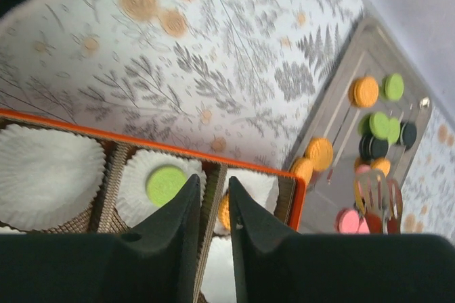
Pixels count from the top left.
Q1. How far away from the fingertips is the tray near (372, 59)? Answer in meters. Tell me briefly.
A1. About 0.44 m from the tray near (372, 59).

Q2. How far away from the fingertips is the orange cookie near (318, 153)? Answer in meters. Tell me briefly.
A2. About 0.30 m from the orange cookie near (318, 153).

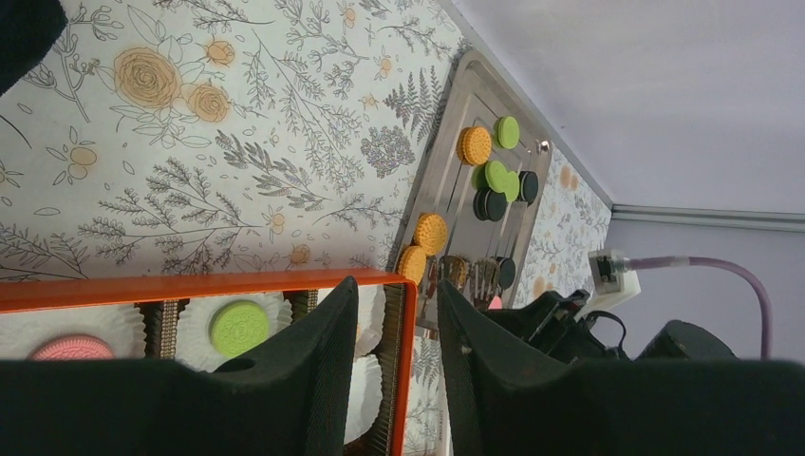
Q3. How far away from the fingertips is the pink cookie near (74, 347)? Answer in meters. Tell me briefly.
A3. About 0.23 m from the pink cookie near (74, 347).

Q4. How far away from the fingertips is the paper cup near (199, 356)? Answer in meters. Tell me briefly.
A4. About 0.23 m from the paper cup near (199, 356).

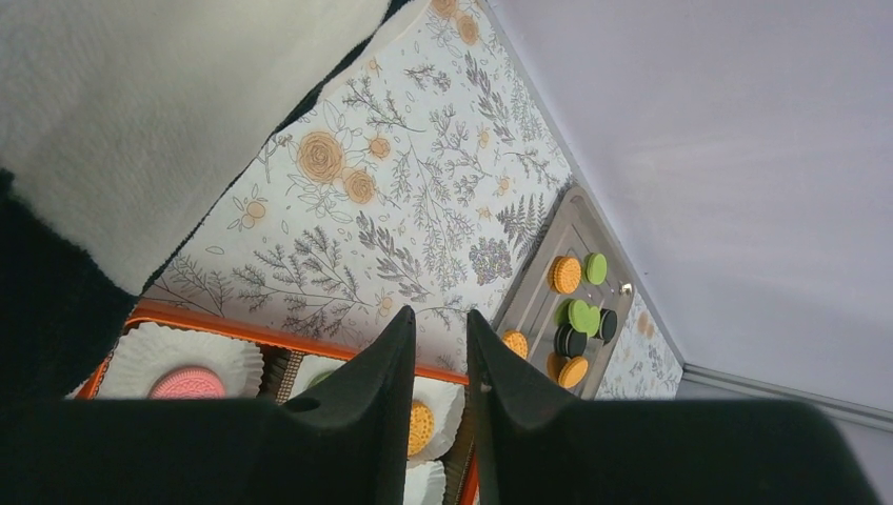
Q5. How far away from the fingertips is the pink cookie near (191, 383)? Answer in meters. Tell me briefly.
A5. About 0.22 m from the pink cookie near (191, 383).

Q6. How far away from the fingertips is the orange cookie near (422, 418)? Answer in meters. Tell me briefly.
A6. About 0.30 m from the orange cookie near (422, 418).

